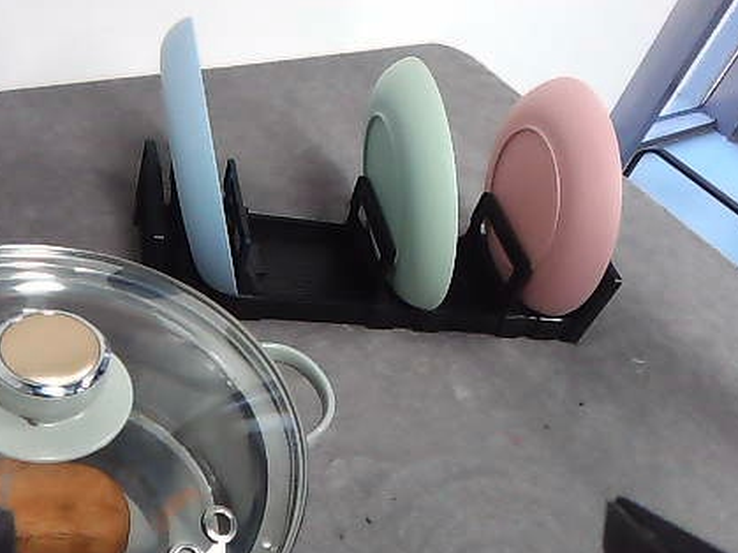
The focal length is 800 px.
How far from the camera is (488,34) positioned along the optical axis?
4.194ft

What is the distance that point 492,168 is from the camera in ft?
2.47

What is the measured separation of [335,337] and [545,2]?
0.87 metres

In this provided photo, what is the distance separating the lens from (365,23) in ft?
3.51

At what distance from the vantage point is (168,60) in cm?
52.6

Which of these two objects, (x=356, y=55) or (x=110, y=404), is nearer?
(x=110, y=404)

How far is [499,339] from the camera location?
0.73 meters

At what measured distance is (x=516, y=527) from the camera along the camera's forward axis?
573 millimetres

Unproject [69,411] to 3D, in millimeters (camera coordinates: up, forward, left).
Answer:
(-54, 310, 119)

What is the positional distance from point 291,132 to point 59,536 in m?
0.59

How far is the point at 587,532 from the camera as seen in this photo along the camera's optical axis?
0.59m

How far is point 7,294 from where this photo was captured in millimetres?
412

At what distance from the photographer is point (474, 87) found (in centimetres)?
111.8

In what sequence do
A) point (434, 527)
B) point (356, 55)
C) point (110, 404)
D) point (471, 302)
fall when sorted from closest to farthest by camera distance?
point (110, 404)
point (434, 527)
point (471, 302)
point (356, 55)

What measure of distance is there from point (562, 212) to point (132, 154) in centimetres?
39.9

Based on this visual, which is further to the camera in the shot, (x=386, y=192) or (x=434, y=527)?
(x=386, y=192)

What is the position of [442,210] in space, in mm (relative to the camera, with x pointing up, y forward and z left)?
(47, 581, -53)

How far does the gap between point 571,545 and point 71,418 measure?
0.40 metres

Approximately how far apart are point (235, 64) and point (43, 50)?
242 mm

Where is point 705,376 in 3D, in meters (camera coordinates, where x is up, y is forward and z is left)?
(-0.096, 0.787, -0.322)

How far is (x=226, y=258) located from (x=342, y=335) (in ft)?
0.51

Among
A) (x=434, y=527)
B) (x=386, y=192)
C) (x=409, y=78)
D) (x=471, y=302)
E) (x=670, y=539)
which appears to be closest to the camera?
(x=670, y=539)
